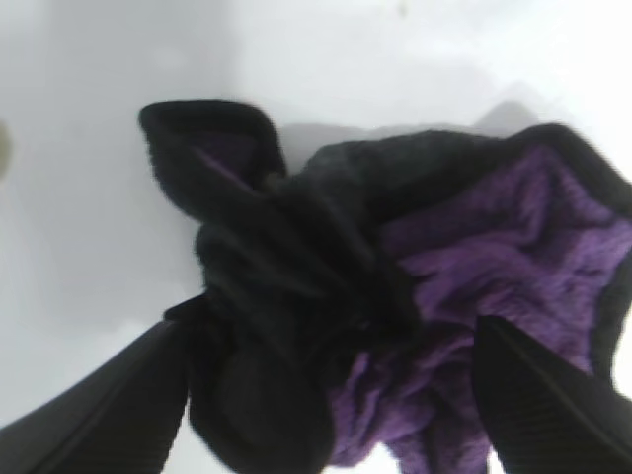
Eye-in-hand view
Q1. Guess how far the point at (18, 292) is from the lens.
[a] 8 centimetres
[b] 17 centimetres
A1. b

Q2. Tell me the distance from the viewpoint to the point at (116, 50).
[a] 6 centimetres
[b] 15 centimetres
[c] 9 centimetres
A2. b

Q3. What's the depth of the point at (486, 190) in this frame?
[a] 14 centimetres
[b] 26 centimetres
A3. a

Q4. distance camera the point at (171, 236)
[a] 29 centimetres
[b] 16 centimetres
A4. b

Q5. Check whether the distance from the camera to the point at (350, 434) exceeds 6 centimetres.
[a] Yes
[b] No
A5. a

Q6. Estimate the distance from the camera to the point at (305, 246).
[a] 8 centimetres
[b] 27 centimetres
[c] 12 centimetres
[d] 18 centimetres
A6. c

